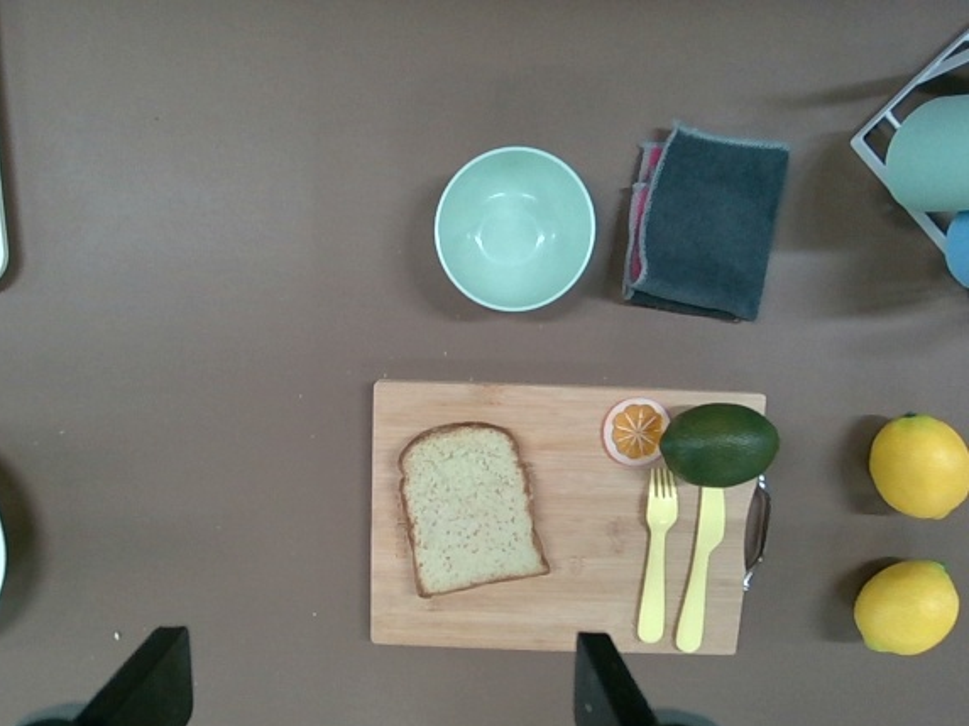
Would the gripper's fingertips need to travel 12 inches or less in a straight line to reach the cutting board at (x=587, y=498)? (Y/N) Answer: N
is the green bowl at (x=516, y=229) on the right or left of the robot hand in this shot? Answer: right
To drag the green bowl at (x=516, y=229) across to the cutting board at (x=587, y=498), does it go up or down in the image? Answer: down
